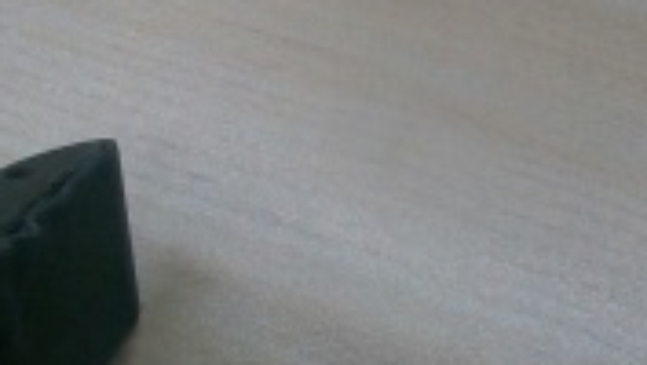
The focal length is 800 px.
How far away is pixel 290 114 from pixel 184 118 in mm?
15

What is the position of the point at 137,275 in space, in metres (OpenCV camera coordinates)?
(-0.023, 0.012, 0.109)

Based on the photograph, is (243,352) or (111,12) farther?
(111,12)

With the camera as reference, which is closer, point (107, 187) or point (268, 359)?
point (107, 187)

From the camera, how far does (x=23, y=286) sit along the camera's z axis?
7.0 centimetres

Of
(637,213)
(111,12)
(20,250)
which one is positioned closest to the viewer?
(20,250)

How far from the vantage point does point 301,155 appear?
0.11 m

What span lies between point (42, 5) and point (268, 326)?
6.2cm

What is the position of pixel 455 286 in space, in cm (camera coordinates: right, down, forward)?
(1.7, 1.3, 10.3)

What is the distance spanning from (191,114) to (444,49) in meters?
0.04

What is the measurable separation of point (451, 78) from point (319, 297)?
3.6cm

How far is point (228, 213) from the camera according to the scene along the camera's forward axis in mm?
111

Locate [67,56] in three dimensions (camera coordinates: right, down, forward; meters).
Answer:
(-0.037, -0.019, 0.123)

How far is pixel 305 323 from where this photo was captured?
104 millimetres

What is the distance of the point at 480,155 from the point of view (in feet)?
0.36

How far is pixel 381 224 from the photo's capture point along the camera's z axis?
10.7 centimetres

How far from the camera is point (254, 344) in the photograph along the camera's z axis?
10.4cm

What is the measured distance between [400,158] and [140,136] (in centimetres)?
3.7

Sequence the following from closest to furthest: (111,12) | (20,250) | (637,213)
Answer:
(20,250) → (637,213) → (111,12)

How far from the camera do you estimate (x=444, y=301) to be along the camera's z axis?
0.335ft

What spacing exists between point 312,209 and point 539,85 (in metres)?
0.04

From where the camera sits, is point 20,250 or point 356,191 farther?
point 356,191

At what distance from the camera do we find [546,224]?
104mm
